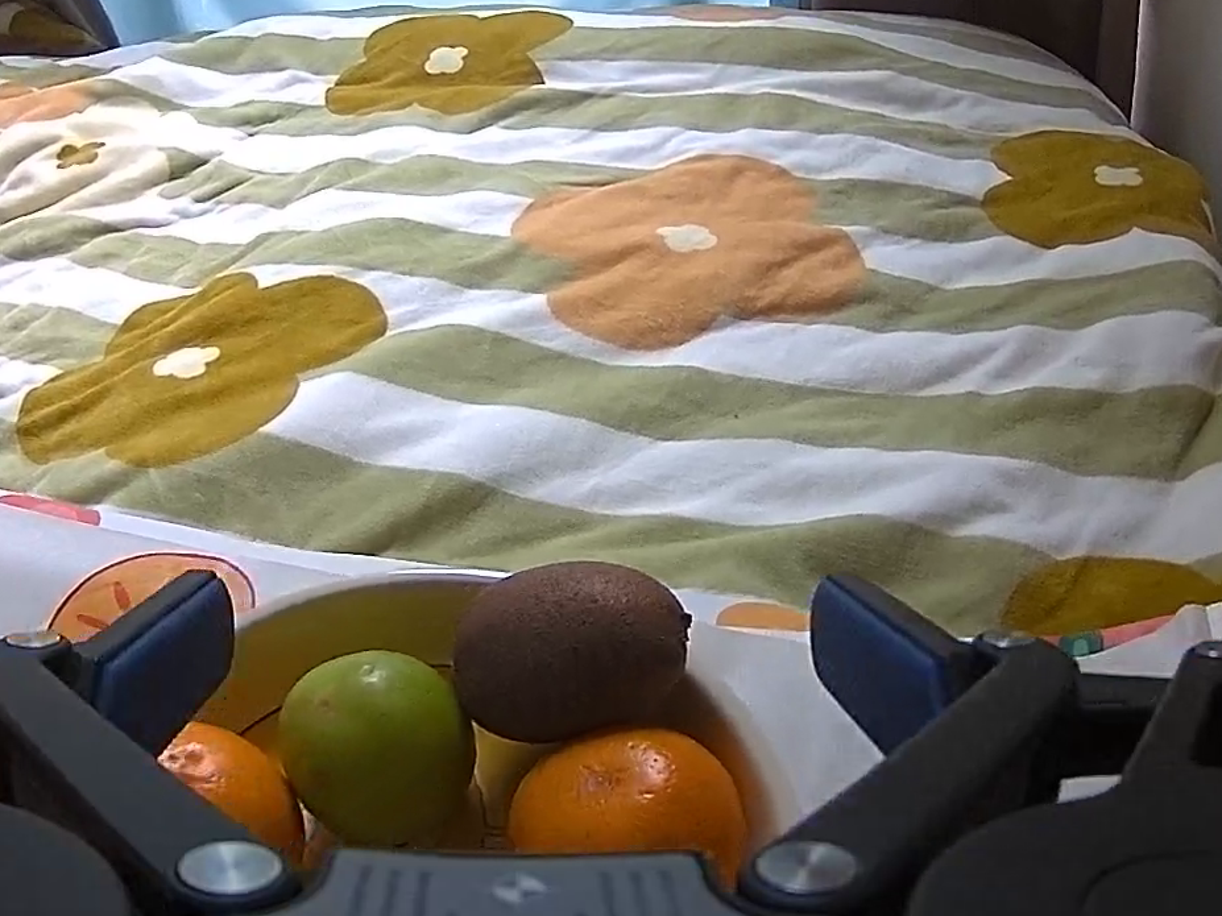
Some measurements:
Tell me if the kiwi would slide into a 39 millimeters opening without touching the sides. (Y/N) N
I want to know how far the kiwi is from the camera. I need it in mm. 240 millimeters
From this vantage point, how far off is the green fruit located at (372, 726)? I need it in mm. 235 millimeters
